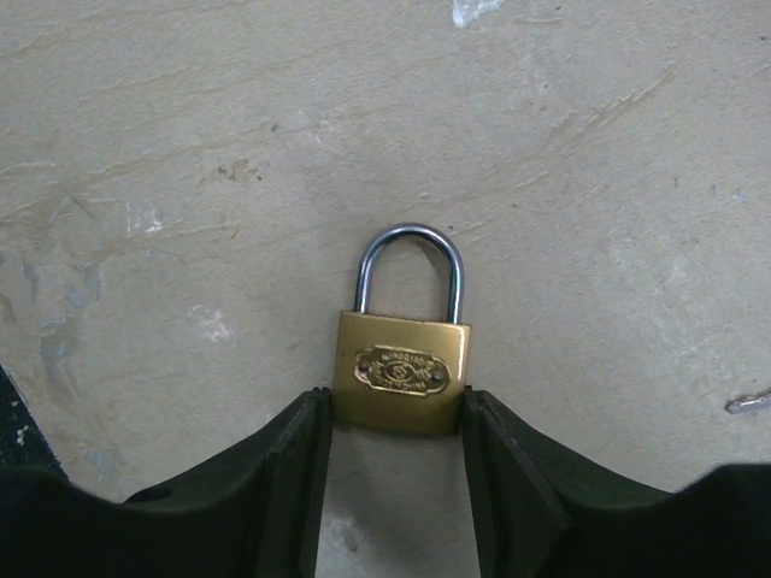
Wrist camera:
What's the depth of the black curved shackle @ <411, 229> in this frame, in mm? Depth: 152 mm.
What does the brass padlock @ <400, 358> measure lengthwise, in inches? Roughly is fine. About 2 in, I think.
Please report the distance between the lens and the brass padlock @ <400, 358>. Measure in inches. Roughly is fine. Its depth is about 6 in.
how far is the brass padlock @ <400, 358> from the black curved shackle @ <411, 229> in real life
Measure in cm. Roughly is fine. That's roughly 4 cm.
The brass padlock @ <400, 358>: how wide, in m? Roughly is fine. 0.04 m or so.
